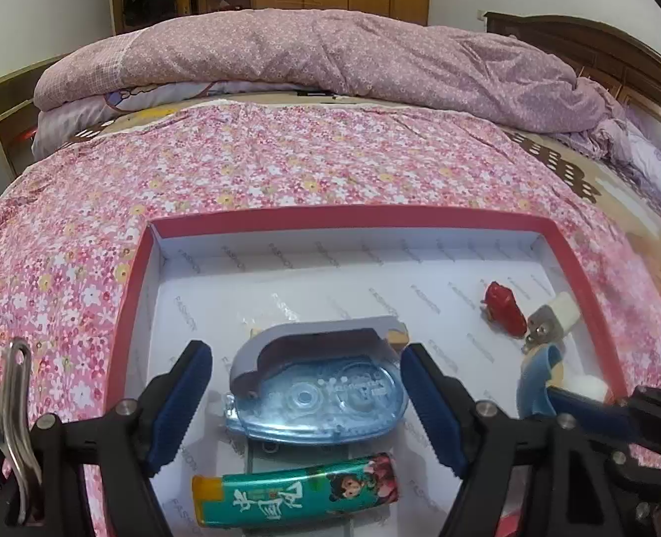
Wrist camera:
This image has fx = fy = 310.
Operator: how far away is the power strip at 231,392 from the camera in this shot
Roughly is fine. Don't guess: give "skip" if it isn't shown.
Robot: skip
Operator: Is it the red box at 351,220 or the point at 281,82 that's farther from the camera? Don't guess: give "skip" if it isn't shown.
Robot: The point at 281,82.
